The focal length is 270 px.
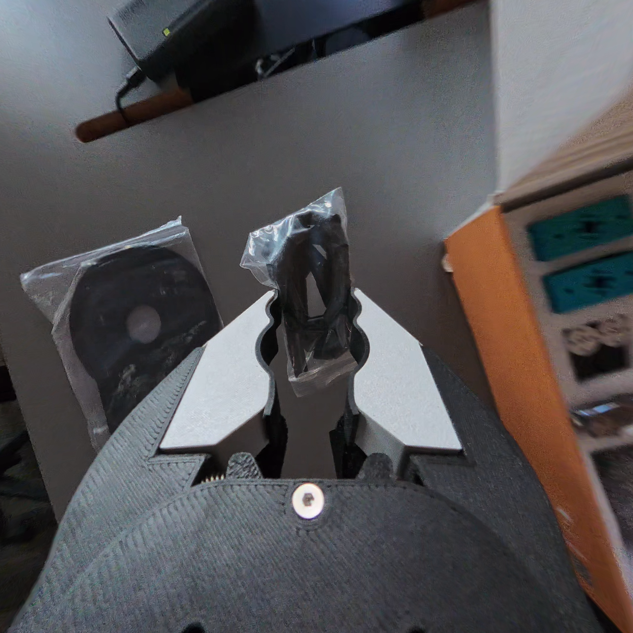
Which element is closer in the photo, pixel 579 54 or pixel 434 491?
pixel 434 491

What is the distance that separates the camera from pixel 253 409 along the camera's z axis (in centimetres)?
7.2

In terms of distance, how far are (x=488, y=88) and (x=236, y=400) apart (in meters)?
0.33

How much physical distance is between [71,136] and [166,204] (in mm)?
124

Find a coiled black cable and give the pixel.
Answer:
(310, 284)

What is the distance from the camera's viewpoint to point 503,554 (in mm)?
44

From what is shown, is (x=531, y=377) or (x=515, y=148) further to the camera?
(x=531, y=377)

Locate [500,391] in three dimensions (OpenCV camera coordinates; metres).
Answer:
(0.159, 0.065, 0.230)

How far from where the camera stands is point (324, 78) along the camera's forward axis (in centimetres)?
25.1

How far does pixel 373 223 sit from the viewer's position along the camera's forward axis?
25.2cm

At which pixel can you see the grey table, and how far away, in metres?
[308, 143], 0.254 metres

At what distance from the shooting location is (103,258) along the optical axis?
0.894ft

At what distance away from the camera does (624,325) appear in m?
0.17

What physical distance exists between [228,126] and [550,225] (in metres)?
0.28

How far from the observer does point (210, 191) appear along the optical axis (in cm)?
26.3

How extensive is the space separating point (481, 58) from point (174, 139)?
295 millimetres

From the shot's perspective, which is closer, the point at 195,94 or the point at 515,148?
the point at 515,148

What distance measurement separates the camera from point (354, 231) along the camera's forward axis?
25.3 centimetres

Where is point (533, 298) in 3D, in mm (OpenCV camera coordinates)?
(144, -12, 176)

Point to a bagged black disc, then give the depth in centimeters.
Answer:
(137, 322), 27.2 centimeters
